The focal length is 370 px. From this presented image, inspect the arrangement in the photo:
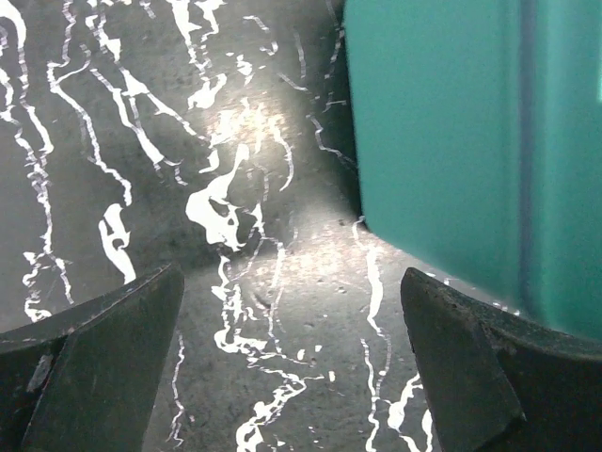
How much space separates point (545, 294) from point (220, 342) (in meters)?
0.171

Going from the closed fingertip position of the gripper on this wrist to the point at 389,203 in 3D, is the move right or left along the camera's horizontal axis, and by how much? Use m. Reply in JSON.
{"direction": "right", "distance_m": 0.050}

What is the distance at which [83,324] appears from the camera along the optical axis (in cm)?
8.7

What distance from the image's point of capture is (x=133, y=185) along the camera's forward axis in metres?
0.192

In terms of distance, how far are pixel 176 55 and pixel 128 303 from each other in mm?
136

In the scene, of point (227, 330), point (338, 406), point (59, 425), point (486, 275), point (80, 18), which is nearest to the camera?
point (59, 425)

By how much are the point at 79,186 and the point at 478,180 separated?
182 mm

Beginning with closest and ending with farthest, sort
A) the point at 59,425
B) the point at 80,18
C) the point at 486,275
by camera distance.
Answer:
the point at 59,425
the point at 486,275
the point at 80,18

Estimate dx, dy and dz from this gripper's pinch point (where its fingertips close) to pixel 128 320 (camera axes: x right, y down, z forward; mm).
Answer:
(-45, 7, -46)

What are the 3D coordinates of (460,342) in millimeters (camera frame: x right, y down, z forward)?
(43, 30, 95)

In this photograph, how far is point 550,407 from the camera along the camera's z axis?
62 millimetres

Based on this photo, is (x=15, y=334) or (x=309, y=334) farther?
(x=309, y=334)

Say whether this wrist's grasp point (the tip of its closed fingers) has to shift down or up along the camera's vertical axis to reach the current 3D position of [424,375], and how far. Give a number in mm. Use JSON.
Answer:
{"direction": "down", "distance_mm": 30}

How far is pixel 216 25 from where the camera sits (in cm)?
18.7

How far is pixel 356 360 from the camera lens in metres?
0.246

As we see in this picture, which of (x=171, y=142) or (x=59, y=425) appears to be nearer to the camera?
(x=59, y=425)

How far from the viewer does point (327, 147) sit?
0.700 ft

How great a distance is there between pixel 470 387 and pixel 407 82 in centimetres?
11.7

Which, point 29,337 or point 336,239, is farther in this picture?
point 336,239

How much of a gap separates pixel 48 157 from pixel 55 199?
2.1 centimetres

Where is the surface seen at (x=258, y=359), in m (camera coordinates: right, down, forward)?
(-0.022, 0.081, 0.228)

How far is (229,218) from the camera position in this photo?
20.7 cm

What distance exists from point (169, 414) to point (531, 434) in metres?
0.208

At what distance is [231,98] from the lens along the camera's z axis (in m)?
0.196

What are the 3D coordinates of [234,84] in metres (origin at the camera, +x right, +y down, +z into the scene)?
(-0.031, -0.076, 0.195)

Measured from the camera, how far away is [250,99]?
0.650 feet

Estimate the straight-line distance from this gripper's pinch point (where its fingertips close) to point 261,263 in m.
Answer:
0.070
